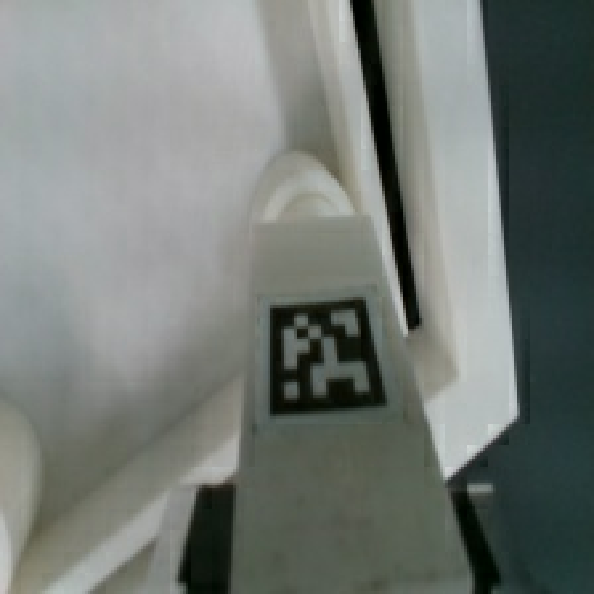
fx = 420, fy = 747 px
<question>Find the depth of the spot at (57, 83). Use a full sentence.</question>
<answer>From where the picture was taken, the spot at (57, 83) is about 13.1 centimetres away.</answer>
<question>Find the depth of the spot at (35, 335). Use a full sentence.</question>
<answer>From where the picture was taken, the spot at (35, 335) is about 14.3 centimetres away.</answer>
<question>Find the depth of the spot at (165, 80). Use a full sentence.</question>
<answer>From where the picture was taken, the spot at (165, 80) is about 13.6 centimetres away.</answer>
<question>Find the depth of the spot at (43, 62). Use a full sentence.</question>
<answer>From where the picture was taken, the spot at (43, 62) is about 12.9 centimetres away.</answer>
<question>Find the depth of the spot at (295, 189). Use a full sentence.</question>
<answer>From where the picture was taken, the spot at (295, 189) is about 12.8 centimetres away.</answer>
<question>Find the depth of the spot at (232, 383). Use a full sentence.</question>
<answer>From where the picture was taken, the spot at (232, 383) is about 15.7 centimetres away.</answer>
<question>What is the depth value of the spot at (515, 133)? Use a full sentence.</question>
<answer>From the viewpoint of this photo, the spot at (515, 133) is 16.5 centimetres away.</answer>
